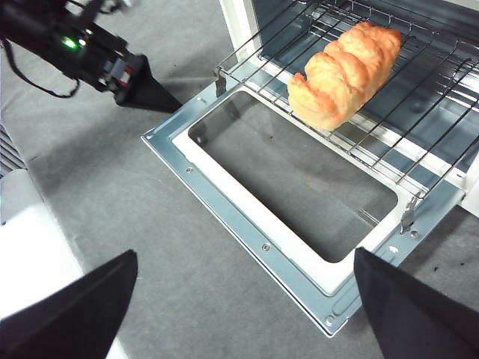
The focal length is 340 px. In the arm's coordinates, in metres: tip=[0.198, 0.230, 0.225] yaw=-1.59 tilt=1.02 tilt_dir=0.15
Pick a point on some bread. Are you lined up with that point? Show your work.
Bread: at (346, 69)
Going straight down, the gripper lands at: (306, 352)
Offset right in the picture ≈ 0.064 m
Offset up in the picture ≈ 0.181 m
Picture right, in the arm's axes = (cos(yaw), sin(yaw)) = (cos(-1.59), sin(-1.59)) = (-0.019, -1.000)
Picture up, in the arm's axes = (-sin(yaw), cos(yaw)) = (1.000, -0.019)
Move = offset right * picture right + offset up * picture up = 0.064 * (-0.019, -1.000) + 0.181 * (1.000, -0.019) = (0.180, -0.067) m
Goal = tip + move = (0.198, 0.230) + (0.180, -0.067) = (0.378, 0.163) m
Distance to move = sqrt(0.180^2 + (-0.067)^2) = 0.192 m
Lined up (within 0.02 m)? 0.192 >= 0.02, so no
